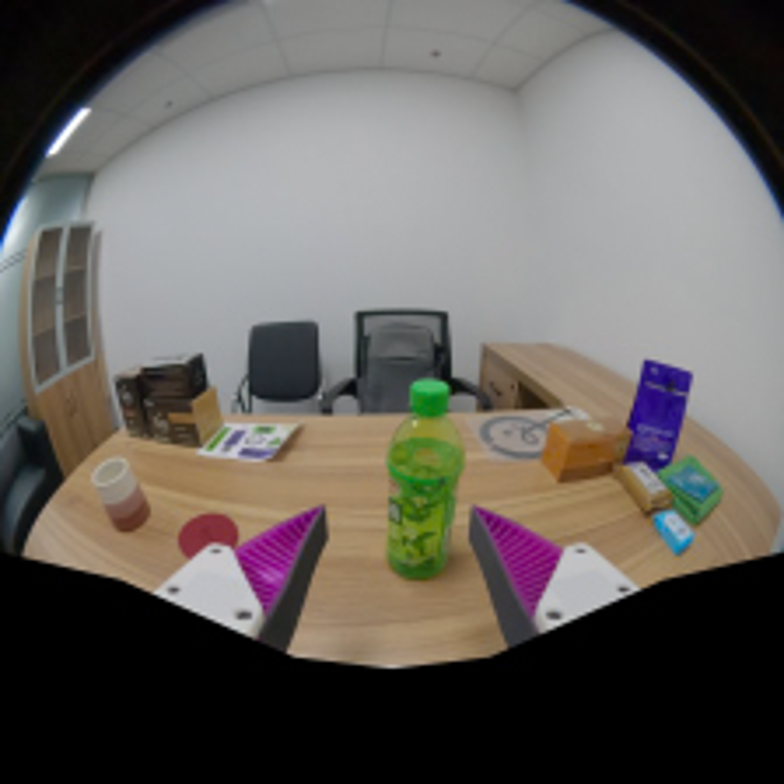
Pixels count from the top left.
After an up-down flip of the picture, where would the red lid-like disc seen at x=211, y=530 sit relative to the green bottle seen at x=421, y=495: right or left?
Left.

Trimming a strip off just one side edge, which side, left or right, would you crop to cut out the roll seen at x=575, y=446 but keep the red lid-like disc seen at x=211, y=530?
Right.

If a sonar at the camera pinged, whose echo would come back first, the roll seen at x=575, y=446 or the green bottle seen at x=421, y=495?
The green bottle.

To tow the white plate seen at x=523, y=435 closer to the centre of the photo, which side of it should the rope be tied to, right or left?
Left.

